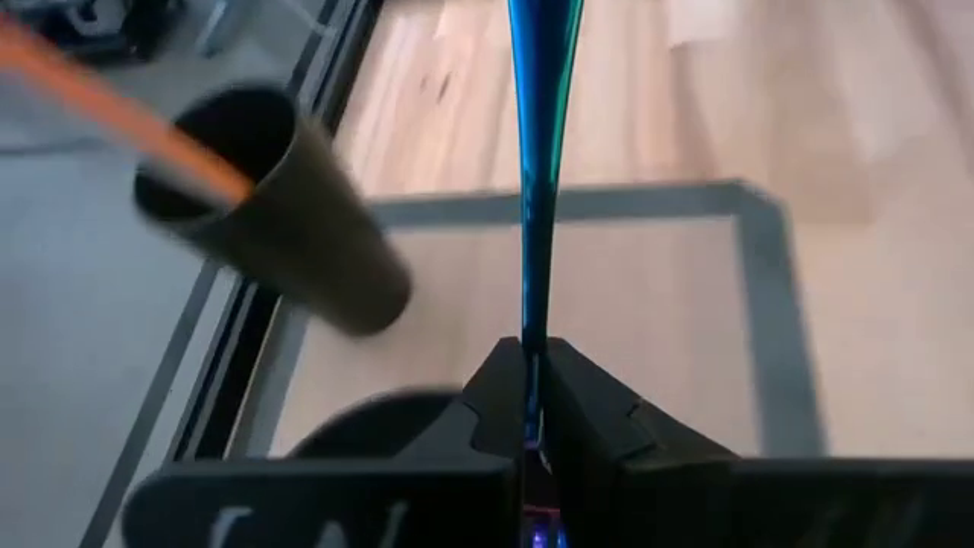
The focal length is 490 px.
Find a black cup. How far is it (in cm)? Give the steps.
Pixel: (299, 238)
Edge pixels: (249, 276), (328, 145)
Apparent span = √((328 - 249)² + (276 - 145)²) = 153 px
Actual span ≈ 6.4 cm
Depth = focal length · actual span / apparent span = 490 · 6.4 / 153 = 20.5 cm
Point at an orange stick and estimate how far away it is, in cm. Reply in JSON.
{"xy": [28, 55], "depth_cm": 9.3}
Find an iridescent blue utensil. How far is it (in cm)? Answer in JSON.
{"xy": [539, 92], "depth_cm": 7.5}
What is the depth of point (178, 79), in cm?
214.4
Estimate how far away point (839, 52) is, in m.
0.296
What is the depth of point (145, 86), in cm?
219.4
